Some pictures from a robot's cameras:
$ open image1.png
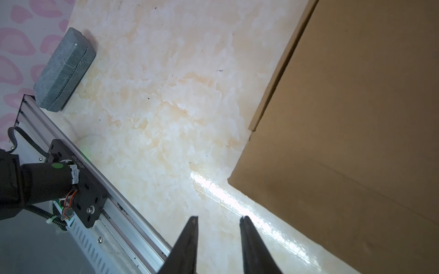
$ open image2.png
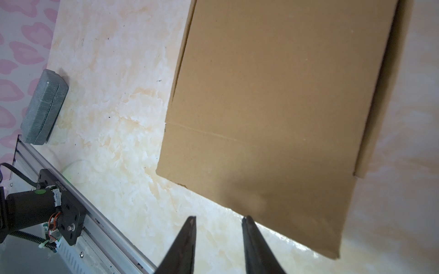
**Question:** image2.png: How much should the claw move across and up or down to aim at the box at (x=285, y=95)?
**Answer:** right: 48 millimetres and up: 64 millimetres

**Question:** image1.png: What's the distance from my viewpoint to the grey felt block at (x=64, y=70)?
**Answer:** roughly 297 millimetres

